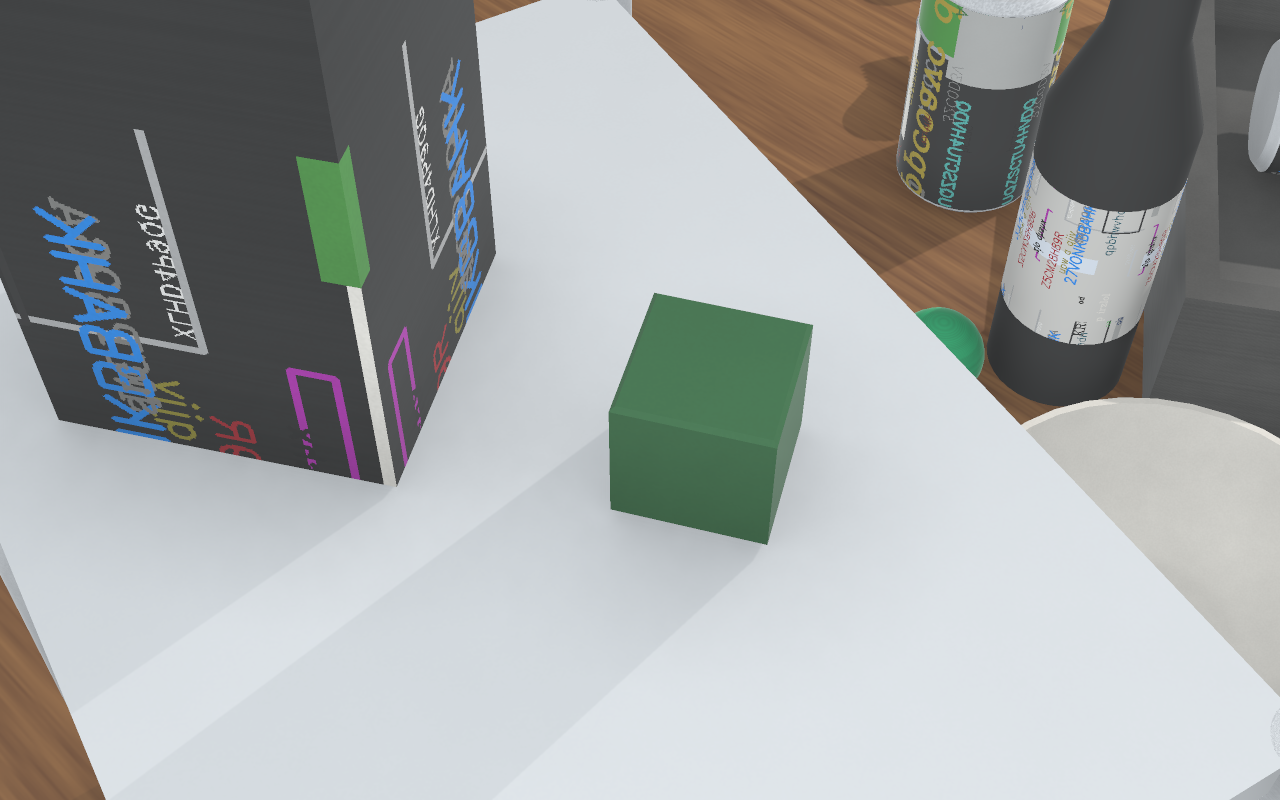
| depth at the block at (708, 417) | 0.31 m |
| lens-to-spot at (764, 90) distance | 0.86 m |
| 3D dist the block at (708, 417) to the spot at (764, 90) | 0.57 m |
